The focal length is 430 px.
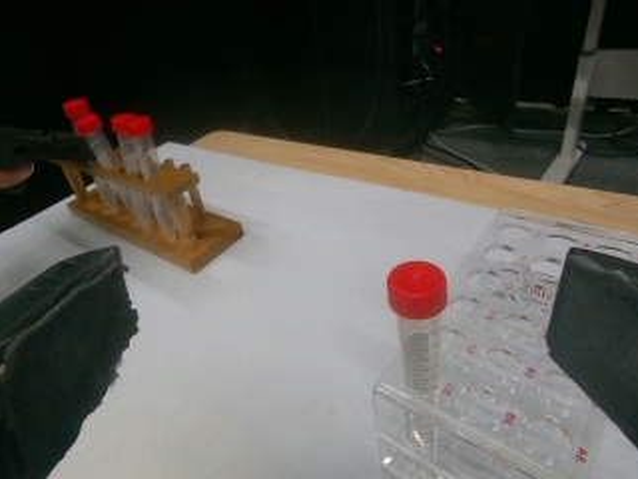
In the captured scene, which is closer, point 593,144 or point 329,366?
point 329,366

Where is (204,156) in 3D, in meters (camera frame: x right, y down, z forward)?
(-0.161, -0.116, 0.597)

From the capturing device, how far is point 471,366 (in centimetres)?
19.2

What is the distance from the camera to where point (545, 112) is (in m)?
1.985

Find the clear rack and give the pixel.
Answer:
(519,400)

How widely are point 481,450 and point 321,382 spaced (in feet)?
0.418

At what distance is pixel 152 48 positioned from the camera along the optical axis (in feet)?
4.255

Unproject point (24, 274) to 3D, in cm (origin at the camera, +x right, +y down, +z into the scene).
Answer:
(-29.9, 3.5, 42.0)

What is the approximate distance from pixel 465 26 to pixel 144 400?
2006 millimetres

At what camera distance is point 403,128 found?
5.800 ft

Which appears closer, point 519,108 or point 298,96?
point 298,96

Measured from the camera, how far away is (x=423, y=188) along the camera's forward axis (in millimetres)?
483

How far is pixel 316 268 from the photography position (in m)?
0.368

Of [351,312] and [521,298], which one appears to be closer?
[521,298]

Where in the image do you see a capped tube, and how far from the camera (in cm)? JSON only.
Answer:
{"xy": [415, 330], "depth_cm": 16.0}

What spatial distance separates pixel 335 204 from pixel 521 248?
22.1 cm

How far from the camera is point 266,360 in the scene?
29.6 cm

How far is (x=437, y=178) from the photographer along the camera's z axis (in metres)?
0.497

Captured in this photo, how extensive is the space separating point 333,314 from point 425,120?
1694 mm
